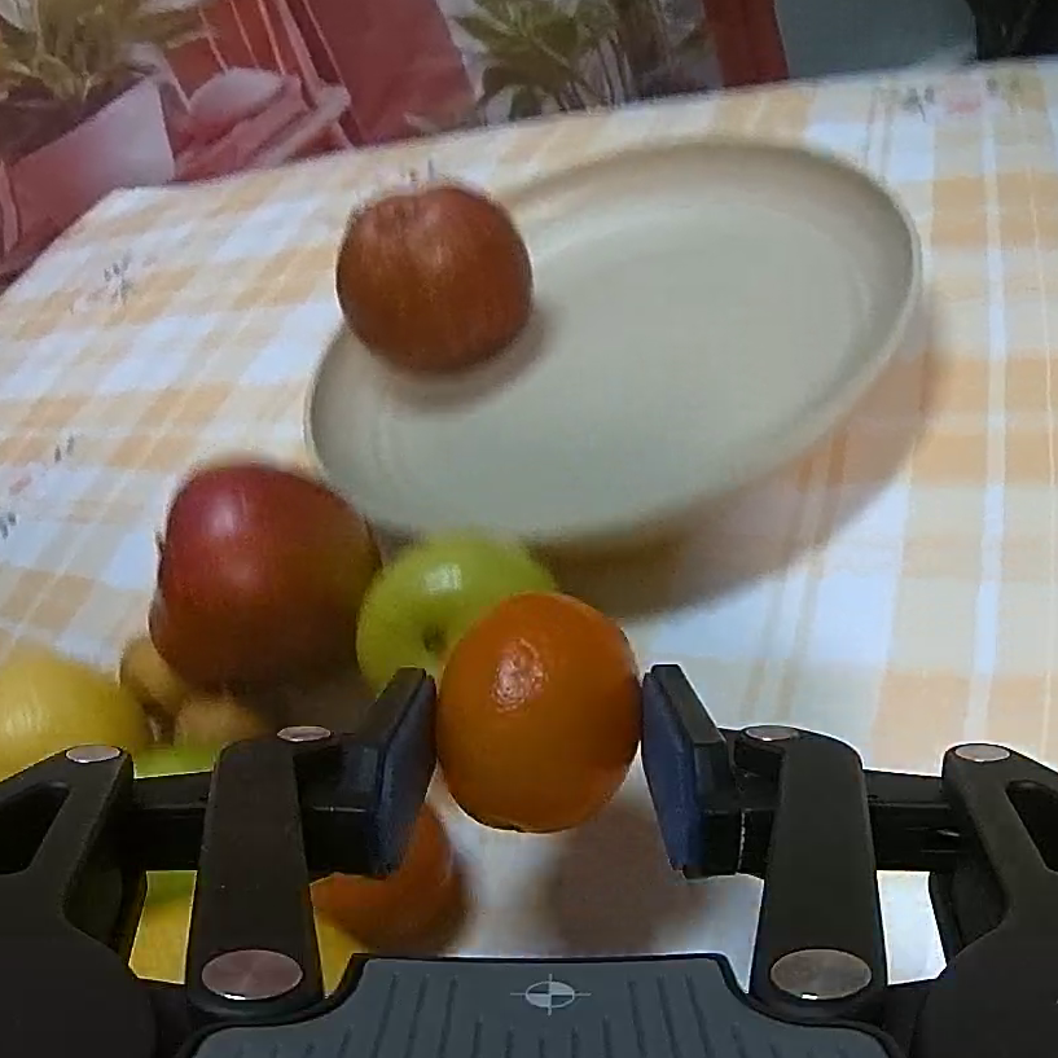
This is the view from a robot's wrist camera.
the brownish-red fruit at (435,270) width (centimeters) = 6
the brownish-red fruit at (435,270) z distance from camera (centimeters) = 30
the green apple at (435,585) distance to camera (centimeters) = 20
